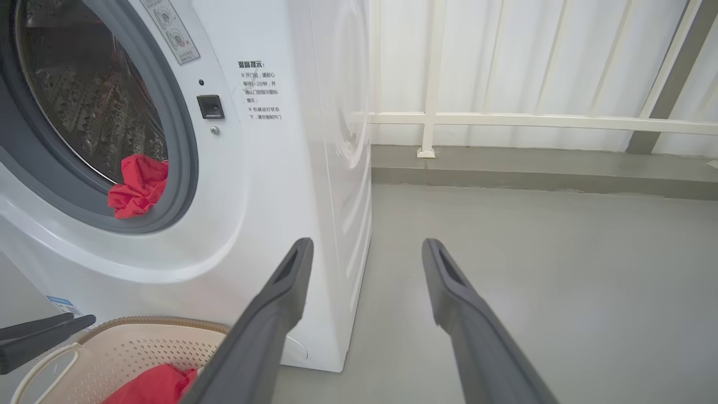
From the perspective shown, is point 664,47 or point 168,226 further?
point 664,47

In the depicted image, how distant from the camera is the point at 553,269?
62.6cm

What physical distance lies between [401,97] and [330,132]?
797 millimetres

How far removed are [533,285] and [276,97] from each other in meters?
0.620

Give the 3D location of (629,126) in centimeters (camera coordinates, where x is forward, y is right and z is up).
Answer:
(92.6, 93.3, 34.8)

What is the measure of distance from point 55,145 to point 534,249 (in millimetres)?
943

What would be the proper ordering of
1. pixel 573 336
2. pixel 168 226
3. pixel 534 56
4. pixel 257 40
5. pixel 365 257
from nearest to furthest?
1. pixel 257 40
2. pixel 168 226
3. pixel 573 336
4. pixel 365 257
5. pixel 534 56

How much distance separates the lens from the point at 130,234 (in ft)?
1.202

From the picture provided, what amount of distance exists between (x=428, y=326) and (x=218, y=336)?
360 millimetres

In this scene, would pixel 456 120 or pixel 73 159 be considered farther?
pixel 456 120

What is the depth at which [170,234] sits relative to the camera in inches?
13.85

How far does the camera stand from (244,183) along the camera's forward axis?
0.268m

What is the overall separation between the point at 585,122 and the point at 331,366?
3.679ft

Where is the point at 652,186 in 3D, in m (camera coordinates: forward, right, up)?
(0.853, 0.938, 0.130)

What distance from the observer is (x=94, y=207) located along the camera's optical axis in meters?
0.363

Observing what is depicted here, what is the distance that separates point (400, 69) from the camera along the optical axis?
36.81 inches

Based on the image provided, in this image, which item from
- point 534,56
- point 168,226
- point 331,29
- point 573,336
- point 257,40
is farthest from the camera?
point 534,56

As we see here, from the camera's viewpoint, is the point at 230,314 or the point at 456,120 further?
the point at 456,120

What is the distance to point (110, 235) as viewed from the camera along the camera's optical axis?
37.2 centimetres

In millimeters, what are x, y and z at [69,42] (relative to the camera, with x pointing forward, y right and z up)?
(432, -485, 309)

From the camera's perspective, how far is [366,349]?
494 millimetres

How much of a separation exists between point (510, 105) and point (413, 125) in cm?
34.0

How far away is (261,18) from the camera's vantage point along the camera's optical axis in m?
0.183
